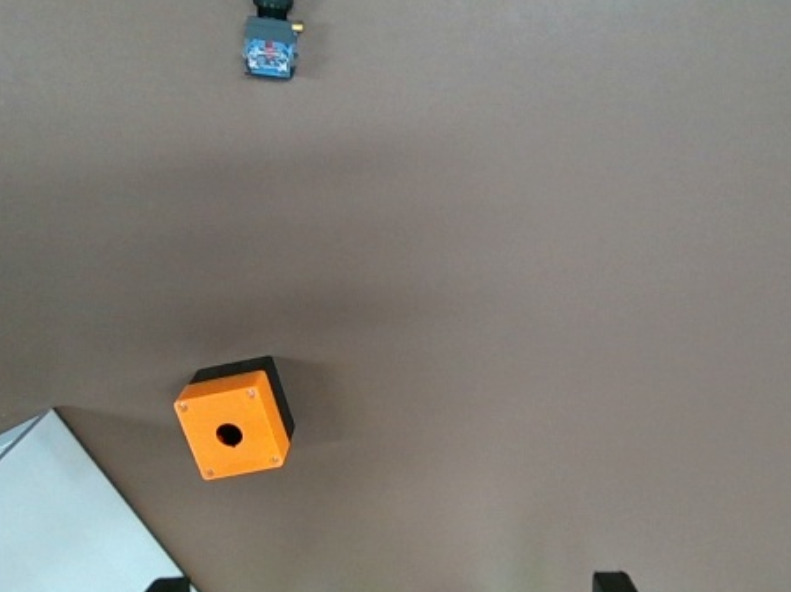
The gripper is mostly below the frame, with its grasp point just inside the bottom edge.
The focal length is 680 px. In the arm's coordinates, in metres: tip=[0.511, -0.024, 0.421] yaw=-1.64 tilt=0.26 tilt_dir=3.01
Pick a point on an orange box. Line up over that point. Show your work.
Orange box: pixel (232, 410)
Spot straight below the gripper: (426, 219)
Error right in the picture ~ -0.160 m
Error up in the picture ~ -0.141 m
Picture right, in the arm's axes = (cos(yaw), sin(yaw)) = (cos(-1.64), sin(-1.64)) = (-0.069, -0.998)
Picture up, in the arm's axes = (-sin(yaw), cos(yaw)) = (0.998, -0.069)
Move = error right * picture right + error up * picture up = -0.160 * (-0.069, -0.998) + (-0.141) * (0.998, -0.069) = (-0.130, 0.169) m
Target = tip + move = (0.511, -0.024) + (-0.130, 0.169) = (0.381, 0.145) m
Distance to move = sqrt((-0.130)**2 + 0.169**2) = 0.213 m
Lined up to begin with (within 0.02 m)? 0.213 >= 0.02, so no
